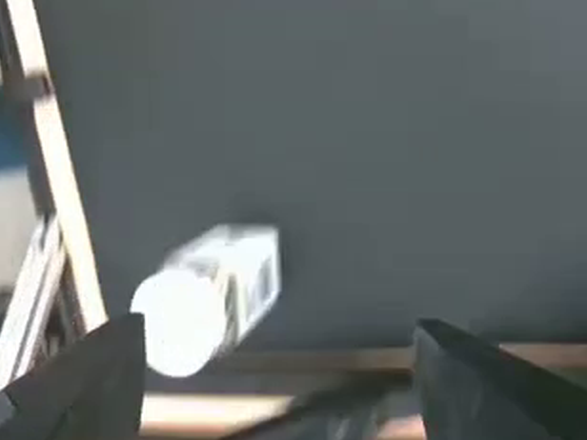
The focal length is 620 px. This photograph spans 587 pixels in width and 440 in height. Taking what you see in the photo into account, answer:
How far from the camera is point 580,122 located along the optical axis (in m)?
0.312

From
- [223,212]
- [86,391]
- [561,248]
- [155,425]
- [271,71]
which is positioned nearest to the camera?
[86,391]

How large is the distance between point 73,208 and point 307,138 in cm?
17.5

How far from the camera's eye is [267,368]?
382 millimetres

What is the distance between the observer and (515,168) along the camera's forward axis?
326 mm

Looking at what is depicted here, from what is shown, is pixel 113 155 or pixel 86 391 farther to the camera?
pixel 113 155

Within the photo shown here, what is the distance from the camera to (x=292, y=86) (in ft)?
1.149

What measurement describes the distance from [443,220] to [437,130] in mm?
48

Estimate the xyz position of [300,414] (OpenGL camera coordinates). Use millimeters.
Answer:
(3, -101, -320)

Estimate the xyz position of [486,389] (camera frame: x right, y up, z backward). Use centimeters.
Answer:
(2.5, -2.3, -8.4)

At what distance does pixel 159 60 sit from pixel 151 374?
0.677ft

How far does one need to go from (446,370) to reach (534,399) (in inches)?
0.71

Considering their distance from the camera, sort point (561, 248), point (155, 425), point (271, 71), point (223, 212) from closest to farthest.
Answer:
point (561, 248) → point (271, 71) → point (223, 212) → point (155, 425)

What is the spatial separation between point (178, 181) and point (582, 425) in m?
0.335

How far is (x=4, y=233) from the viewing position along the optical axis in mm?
1488

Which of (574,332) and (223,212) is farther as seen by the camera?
(223,212)

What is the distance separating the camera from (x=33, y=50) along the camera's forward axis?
0.395m

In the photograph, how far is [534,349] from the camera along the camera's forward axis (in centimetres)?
34.1

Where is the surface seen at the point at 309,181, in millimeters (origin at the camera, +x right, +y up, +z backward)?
(8, 22, -360)

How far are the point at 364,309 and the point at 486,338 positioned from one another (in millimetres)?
68

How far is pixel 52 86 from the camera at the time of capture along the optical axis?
0.397 m

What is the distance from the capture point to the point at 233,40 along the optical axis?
35.4 cm

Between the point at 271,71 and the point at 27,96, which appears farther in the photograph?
the point at 27,96
